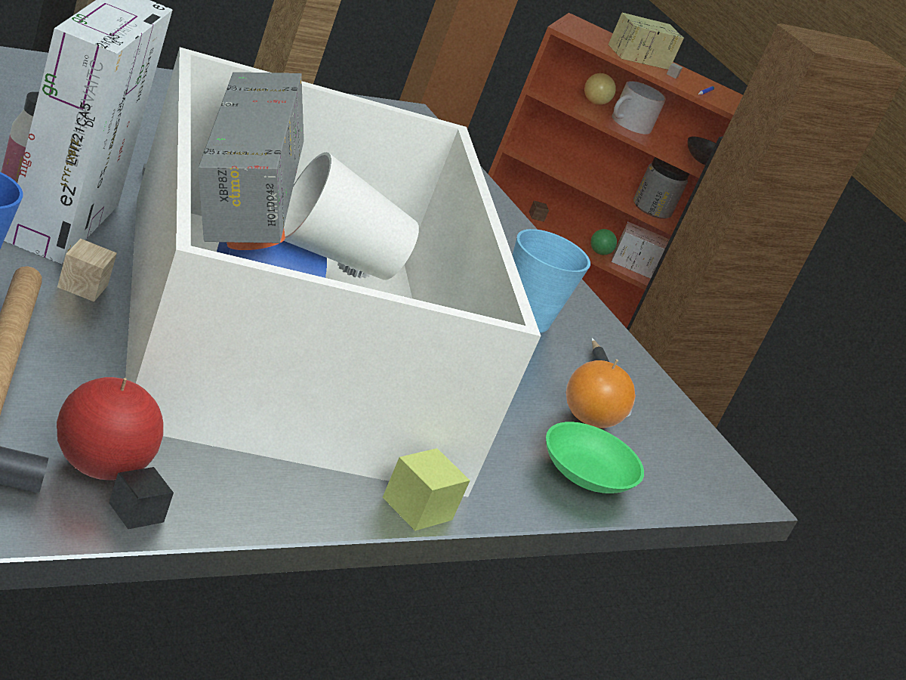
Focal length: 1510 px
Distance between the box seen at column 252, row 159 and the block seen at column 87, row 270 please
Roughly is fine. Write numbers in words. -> nineteen centimetres
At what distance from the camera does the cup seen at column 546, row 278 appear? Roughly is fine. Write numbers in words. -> one hundred fifty-six centimetres
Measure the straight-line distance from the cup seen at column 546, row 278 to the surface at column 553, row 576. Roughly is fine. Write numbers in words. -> one hundred twenty-eight centimetres
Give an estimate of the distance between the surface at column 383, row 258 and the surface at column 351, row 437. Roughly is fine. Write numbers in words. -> twenty-one centimetres
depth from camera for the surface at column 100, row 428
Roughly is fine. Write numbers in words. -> one hundred eleven centimetres
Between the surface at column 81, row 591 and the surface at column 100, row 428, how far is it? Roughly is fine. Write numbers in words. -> one hundred twenty-six centimetres
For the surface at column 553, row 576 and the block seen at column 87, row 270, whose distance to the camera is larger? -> the surface at column 553, row 576
